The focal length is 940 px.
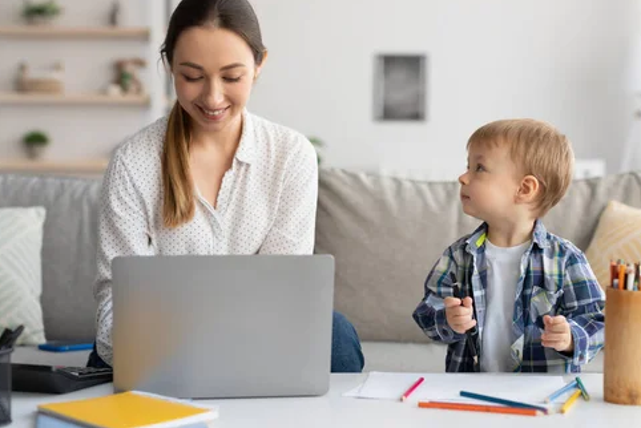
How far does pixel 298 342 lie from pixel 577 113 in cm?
433

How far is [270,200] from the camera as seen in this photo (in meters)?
1.70

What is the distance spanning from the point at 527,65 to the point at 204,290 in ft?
14.3

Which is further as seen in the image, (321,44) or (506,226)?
(321,44)

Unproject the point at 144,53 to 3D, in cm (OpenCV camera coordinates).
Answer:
(-101, -91, 537)

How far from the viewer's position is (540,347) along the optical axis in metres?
1.51

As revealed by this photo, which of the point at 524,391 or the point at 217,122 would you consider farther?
the point at 217,122

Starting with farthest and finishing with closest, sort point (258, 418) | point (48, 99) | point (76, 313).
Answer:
point (48, 99) → point (76, 313) → point (258, 418)

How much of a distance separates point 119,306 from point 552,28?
4470mm

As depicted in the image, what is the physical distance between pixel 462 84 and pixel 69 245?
327cm

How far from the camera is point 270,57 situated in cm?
522

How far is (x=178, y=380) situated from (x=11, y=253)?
4.18 feet

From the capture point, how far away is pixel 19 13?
539 cm

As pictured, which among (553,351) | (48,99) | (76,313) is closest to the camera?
(553,351)

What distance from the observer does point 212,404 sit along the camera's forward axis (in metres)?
1.16

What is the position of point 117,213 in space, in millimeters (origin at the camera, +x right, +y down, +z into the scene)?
(-341, -1, 1580)

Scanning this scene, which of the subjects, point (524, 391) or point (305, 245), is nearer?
point (524, 391)

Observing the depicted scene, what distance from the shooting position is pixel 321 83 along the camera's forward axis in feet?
17.4

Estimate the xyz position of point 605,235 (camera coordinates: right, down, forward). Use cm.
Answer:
(72, 6, 234)

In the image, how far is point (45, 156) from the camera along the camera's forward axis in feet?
17.7

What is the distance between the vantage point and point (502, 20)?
5.22 metres

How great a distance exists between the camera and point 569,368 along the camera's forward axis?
1.52m

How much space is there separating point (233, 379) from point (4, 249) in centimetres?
130
